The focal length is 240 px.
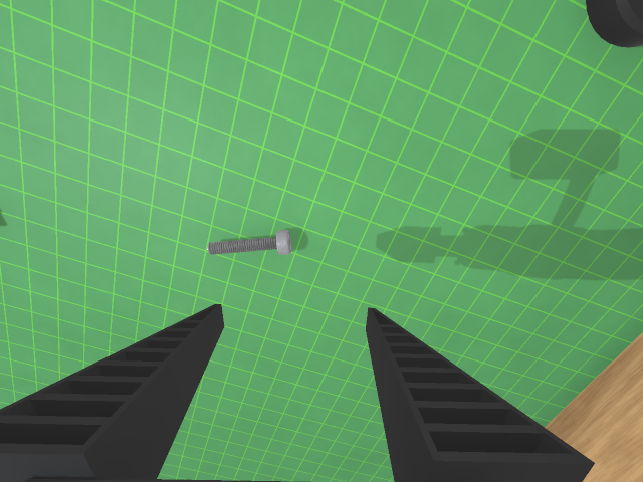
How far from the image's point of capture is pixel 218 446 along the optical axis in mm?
337

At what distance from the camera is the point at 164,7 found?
6.67 inches

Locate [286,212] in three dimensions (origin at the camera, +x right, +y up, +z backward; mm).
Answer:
(-32, 26, -220)

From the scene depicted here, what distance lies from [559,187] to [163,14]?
1.130 feet

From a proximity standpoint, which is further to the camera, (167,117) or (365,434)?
(365,434)

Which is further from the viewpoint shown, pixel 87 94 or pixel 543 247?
pixel 543 247

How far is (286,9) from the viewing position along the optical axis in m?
0.169

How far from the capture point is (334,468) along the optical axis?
0.352 metres

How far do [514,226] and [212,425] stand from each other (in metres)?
0.431

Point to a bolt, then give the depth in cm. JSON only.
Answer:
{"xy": [254, 244], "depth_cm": 21.3}

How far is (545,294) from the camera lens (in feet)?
0.810

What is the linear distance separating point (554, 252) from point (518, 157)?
105 millimetres

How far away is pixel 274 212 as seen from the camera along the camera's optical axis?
220mm

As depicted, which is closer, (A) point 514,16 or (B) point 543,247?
(A) point 514,16

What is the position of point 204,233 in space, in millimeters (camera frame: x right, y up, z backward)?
(-112, 7, -228)

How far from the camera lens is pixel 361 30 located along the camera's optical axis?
0.567 ft

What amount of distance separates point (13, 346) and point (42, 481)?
0.392 meters

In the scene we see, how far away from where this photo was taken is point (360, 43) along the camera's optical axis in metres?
0.176
